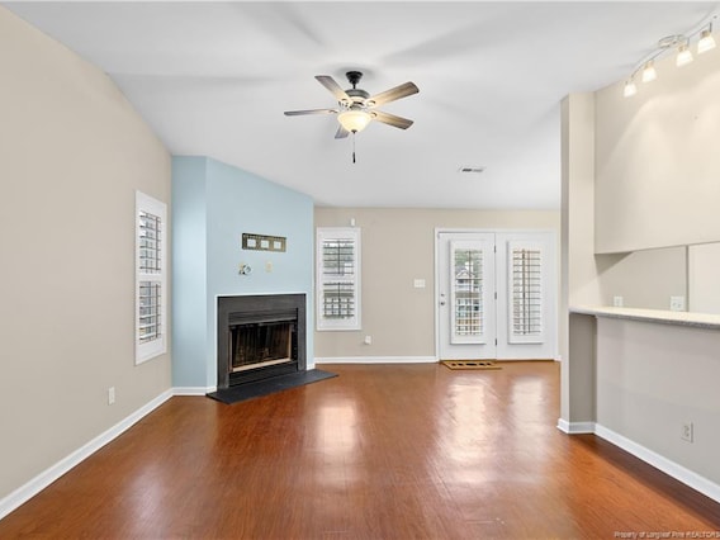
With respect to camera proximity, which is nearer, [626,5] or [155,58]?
[626,5]

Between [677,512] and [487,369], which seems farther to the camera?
[487,369]

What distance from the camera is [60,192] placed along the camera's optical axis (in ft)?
8.71

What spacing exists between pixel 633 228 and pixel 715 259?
2.41 feet

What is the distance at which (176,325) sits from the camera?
442 centimetres

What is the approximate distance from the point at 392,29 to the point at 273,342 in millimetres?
3998

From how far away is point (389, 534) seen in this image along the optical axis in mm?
2019

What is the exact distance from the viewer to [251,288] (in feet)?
16.4

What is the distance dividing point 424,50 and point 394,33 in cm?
26

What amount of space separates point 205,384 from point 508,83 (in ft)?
13.4

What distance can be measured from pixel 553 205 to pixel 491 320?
6.48ft

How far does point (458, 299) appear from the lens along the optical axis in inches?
254

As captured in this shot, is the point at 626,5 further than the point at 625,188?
No

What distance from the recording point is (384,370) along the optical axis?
229 inches

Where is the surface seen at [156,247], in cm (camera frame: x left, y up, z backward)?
(206, 22, -411)

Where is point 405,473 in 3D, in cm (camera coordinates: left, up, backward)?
(-29, -130, -266)

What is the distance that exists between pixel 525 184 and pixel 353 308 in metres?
2.96

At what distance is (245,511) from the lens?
220 centimetres

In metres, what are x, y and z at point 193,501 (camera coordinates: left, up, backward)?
(0.94, -1.30, -2.30)

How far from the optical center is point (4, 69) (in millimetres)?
2224

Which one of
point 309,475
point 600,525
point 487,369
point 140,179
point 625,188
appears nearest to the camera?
point 600,525

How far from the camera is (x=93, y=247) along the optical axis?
3019 millimetres

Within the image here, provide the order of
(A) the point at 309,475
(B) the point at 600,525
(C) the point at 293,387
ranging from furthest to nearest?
(C) the point at 293,387, (A) the point at 309,475, (B) the point at 600,525
